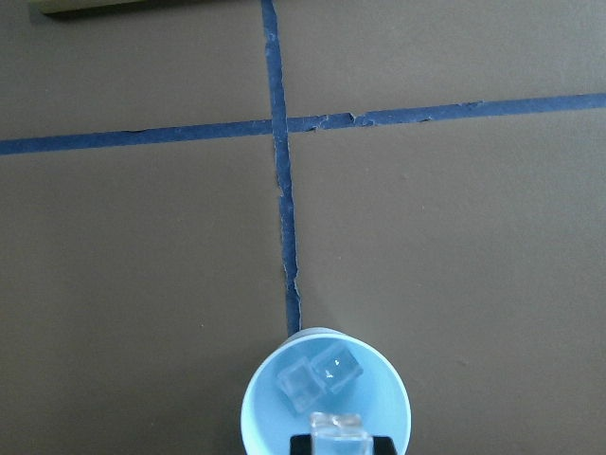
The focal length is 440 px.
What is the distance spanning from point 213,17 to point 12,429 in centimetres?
30.1

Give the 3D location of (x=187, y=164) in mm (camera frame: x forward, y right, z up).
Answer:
(291, -77, 41)

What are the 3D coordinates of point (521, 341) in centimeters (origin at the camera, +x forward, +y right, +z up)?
(28.4, 14.1, -7.5)

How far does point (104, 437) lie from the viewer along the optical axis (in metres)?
0.28

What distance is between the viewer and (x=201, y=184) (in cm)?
29.0

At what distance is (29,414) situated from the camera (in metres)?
0.28

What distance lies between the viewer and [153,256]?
0.942 feet

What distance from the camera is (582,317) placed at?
0.936 ft

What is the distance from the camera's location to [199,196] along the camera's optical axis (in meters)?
0.29

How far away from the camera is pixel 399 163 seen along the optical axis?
0.29 m

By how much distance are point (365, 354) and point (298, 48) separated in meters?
0.20

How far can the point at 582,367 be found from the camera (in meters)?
0.28

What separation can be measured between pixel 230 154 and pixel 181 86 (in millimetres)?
57

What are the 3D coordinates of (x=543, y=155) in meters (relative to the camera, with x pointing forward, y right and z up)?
(0.292, 0.159, 0.047)

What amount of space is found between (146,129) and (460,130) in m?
0.21

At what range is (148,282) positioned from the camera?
286 millimetres

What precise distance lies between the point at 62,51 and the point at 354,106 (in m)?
0.20

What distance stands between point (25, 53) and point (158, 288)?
0.603 feet
